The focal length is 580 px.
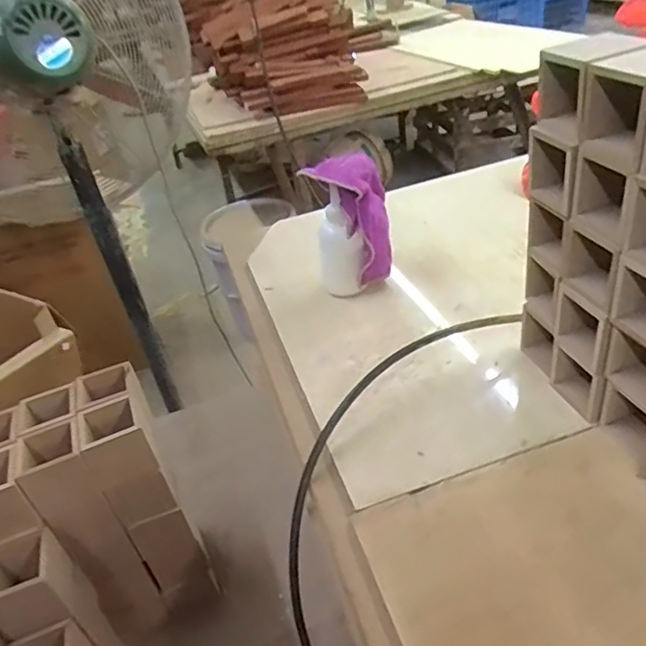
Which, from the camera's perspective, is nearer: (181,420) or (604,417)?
(604,417)

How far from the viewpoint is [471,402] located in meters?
0.580

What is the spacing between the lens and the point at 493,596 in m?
0.421

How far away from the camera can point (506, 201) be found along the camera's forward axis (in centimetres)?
84.9

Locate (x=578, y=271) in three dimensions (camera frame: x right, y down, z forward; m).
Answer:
(0.222, -0.045, 0.500)

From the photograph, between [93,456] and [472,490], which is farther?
[93,456]

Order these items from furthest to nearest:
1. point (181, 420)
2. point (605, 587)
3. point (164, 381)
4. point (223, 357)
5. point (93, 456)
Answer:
1. point (223, 357)
2. point (164, 381)
3. point (181, 420)
4. point (93, 456)
5. point (605, 587)

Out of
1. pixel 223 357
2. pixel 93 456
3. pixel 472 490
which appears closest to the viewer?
pixel 472 490

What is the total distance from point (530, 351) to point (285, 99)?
1.105 m

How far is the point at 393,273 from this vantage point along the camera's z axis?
0.757 metres

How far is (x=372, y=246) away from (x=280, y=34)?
96.3cm

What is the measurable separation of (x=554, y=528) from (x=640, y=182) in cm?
26.6

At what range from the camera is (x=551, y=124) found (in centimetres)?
48.9

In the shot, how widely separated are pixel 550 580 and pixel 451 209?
0.596 metres

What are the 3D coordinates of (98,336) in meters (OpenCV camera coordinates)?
(-0.698, 0.044, 1.800)

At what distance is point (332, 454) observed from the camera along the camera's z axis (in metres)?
0.545

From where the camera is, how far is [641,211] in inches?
16.06

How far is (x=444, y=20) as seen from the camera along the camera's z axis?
6.811 ft

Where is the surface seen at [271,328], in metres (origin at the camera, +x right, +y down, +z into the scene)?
(-0.067, 0.007, 0.752)

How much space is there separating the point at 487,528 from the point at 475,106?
226.1cm

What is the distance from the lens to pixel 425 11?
2350 millimetres

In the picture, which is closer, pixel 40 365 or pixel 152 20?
pixel 40 365

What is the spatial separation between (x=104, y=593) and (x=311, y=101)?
1268mm
